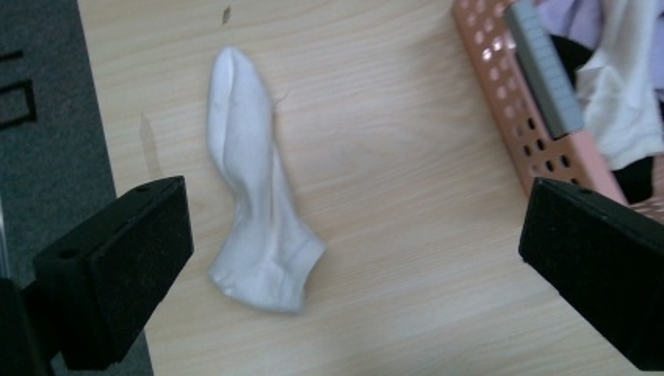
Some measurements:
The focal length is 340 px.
The spot at pixel (512, 90) lies at roughly 22.9 cm from the camera.
The spot at pixel (25, 270) lies at roughly 86.2 cm from the camera.
The spot at pixel (27, 209) lies at roughly 88.2 cm from the camera.
The spot at pixel (583, 276) lies at roughly 7.4 cm from the camera.
